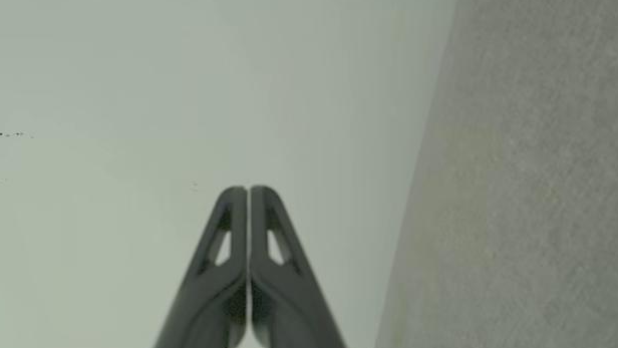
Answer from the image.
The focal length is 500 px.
I want to know how far the spot at pixel (445, 130) is from the camera. Roughly is fine.
=> 39 cm
Need the farther of the spot at pixel (428, 79) and the spot at pixel (105, 294) from the camera.
=> the spot at pixel (105, 294)
Pick the farther one: the spot at pixel (7, 277) or the spot at pixel (602, 223).
=> the spot at pixel (7, 277)
If I'm looking through this camera, how far away is the spot at pixel (30, 318)? Roughly is fine.
=> 84 cm
What's the z-distance of the spot at pixel (105, 347) from the camera? Roughly is fine.
=> 91 cm
